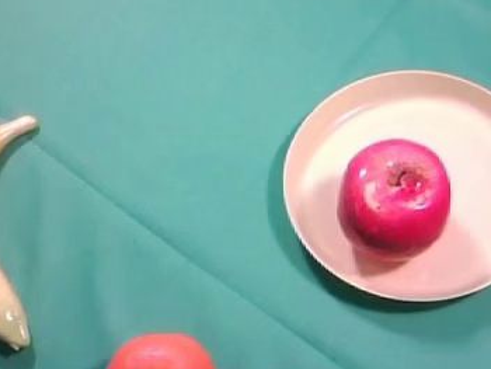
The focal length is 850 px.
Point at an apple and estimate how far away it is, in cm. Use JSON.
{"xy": [396, 184], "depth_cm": 46.4}
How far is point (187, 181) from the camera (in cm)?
54.5
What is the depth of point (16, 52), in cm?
59.3
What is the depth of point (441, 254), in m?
0.505
